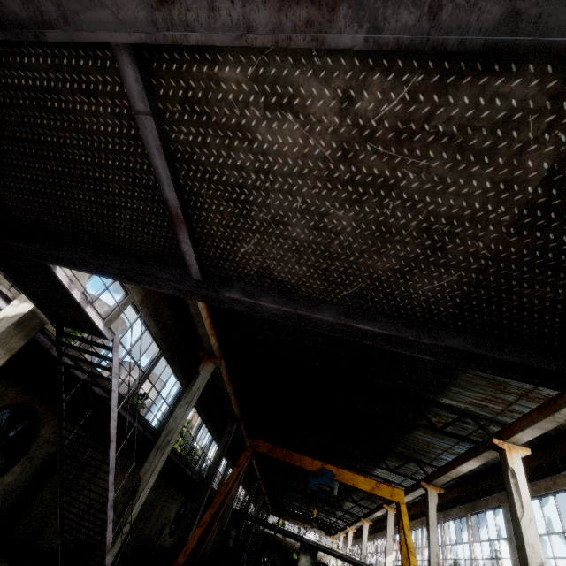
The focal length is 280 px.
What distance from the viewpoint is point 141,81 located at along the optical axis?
162 cm

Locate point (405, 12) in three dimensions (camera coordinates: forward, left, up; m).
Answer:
(1.10, -0.48, 1.05)

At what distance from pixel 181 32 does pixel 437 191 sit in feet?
5.12

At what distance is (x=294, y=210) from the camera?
200cm

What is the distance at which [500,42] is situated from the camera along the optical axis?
104cm

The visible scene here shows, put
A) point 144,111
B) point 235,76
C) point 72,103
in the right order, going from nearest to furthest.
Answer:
point 235,76, point 144,111, point 72,103

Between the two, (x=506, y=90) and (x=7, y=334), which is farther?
(x=7, y=334)

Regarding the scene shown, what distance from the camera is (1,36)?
5.24 feet

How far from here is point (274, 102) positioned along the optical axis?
1.56 metres

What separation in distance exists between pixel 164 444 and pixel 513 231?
12.5m

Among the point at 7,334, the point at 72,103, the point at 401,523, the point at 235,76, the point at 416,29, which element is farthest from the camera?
the point at 401,523

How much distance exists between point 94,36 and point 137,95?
0.96 ft

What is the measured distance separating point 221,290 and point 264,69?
1.75m

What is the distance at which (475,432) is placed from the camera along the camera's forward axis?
14.1 metres

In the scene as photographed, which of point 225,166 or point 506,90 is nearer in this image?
point 506,90

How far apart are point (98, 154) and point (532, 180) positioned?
284 centimetres

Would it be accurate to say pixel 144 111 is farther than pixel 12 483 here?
No

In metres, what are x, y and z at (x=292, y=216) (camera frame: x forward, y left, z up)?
(2.04, -0.07, 0.48)

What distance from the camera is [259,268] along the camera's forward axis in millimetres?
2520

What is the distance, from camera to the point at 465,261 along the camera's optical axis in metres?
1.86

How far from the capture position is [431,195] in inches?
64.9

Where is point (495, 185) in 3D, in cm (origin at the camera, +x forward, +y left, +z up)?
(151, -113, 52)

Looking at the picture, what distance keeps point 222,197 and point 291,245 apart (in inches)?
24.8
